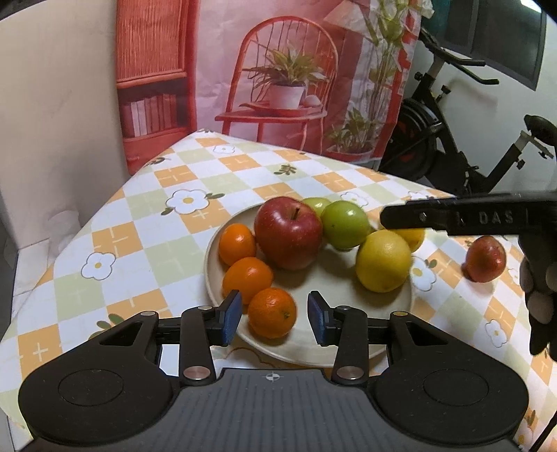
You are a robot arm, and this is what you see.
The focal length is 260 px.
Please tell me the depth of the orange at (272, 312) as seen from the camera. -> Estimated at 177 millimetres.
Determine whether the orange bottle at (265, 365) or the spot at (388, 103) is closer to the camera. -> I don't see any orange bottle in this image.
